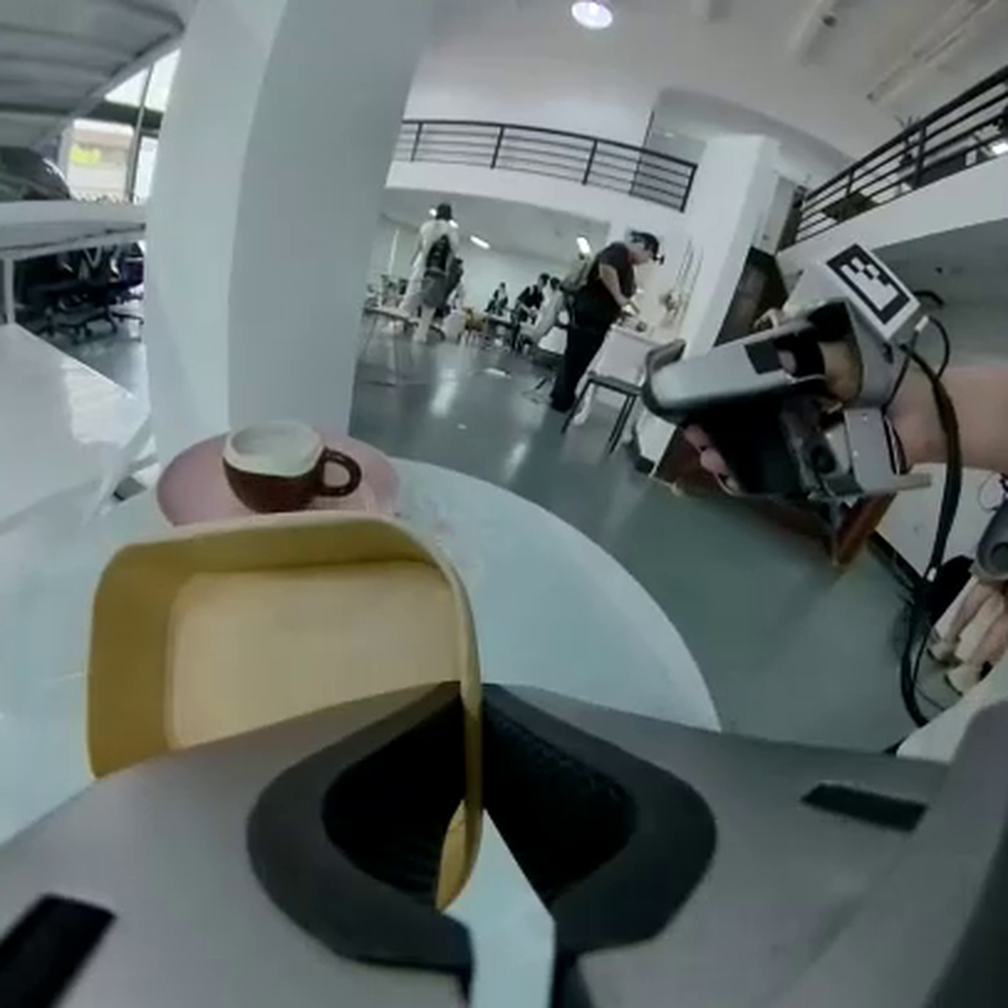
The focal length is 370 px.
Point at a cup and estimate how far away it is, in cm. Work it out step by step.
Pixel: (276, 464)
Edges: (224, 466), (357, 466)
Size in the image = 357 - 224 = 133 px
Physical size ≈ 12.8 cm
Depth = focal length × physical size / size in the image = 370 × 12.8 / 133 = 35.6 cm
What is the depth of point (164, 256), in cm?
34.1
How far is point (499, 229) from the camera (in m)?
4.72
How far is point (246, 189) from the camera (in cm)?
27.8
